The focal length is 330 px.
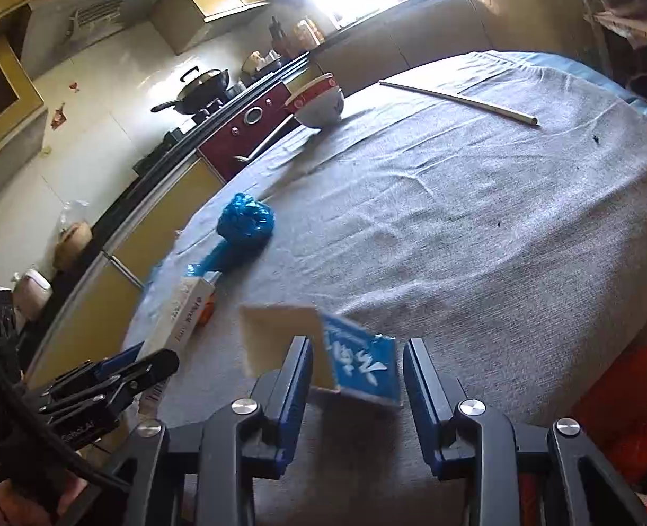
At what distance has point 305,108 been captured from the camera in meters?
0.590

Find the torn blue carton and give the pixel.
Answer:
(349,363)

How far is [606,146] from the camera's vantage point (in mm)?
168

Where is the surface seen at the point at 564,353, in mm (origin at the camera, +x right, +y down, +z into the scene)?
(111, 43, 117)

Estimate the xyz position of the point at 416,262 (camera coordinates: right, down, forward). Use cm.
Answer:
(6.6, 0.0, 22.6)

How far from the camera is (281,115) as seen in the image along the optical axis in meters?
1.200

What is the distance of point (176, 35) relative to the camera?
133.1cm

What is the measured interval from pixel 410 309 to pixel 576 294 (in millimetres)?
102

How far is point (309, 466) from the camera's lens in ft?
0.531

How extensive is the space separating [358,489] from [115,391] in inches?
5.74

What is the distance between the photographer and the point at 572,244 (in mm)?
148

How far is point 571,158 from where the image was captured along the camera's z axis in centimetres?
19.1

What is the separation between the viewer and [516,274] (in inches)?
6.45

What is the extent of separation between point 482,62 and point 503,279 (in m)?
0.498

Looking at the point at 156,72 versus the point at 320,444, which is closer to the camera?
the point at 320,444

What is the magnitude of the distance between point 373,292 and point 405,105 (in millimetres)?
390

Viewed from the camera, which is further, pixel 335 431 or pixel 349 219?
pixel 349 219

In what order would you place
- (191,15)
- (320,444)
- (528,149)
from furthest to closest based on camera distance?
(191,15)
(528,149)
(320,444)
